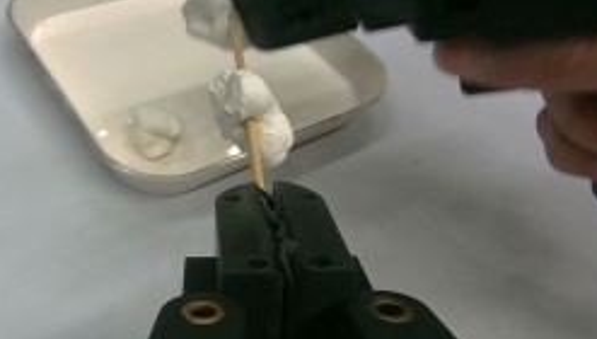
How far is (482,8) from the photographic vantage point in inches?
4.94

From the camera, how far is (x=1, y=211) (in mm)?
188

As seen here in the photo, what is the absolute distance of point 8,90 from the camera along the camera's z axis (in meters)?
0.231

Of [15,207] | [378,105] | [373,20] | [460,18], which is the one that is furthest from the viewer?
[378,105]

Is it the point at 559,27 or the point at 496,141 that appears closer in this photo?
the point at 559,27

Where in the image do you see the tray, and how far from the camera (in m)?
[68,10], 0.274 m

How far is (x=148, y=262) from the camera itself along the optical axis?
0.190 metres

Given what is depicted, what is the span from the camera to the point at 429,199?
0.811 ft

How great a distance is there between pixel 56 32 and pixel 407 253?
0.204 metres

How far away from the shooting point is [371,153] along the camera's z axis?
10.18 inches

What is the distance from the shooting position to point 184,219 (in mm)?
207

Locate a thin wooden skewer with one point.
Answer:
[252,144]

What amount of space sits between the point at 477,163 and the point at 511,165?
0.057 feet

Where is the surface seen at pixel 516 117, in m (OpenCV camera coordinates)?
(0.114, -0.027, 0.304)

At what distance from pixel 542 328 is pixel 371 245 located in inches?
2.80

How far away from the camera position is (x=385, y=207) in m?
0.238

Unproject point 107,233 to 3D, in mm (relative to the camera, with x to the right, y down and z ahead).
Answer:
(-74, 25, 193)

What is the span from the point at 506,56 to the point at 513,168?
0.493ft

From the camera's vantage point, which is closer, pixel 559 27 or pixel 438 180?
pixel 559 27
